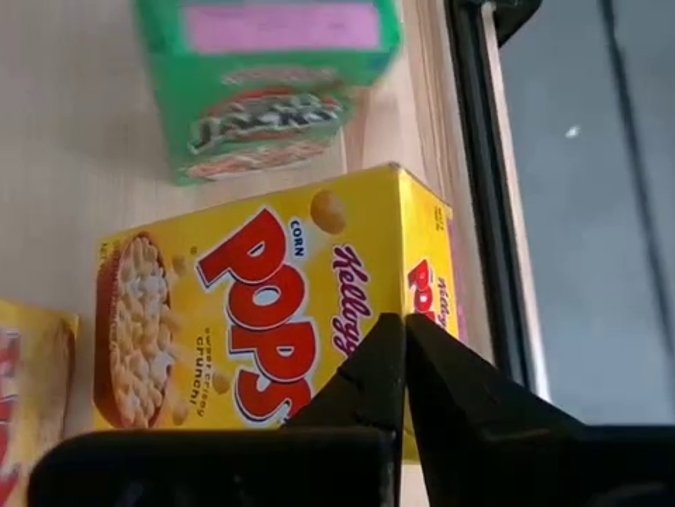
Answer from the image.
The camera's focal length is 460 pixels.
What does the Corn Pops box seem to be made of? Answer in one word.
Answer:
Cardboard
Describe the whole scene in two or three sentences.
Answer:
A dark gripper reaches in from the bottom of the view toward a yellow box of Kellogg's Corn Pops lying on a pale wooden surface. A green cereal box is above it, and part of another yellowish box shows at the left edge. On the right, beyond a dark strip along the edge of the surface, there is a plain grey area.
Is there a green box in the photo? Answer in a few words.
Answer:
Yes, near the top.
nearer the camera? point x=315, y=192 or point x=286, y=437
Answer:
point x=286, y=437
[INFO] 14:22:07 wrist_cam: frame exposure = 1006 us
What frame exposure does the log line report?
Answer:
1006 us
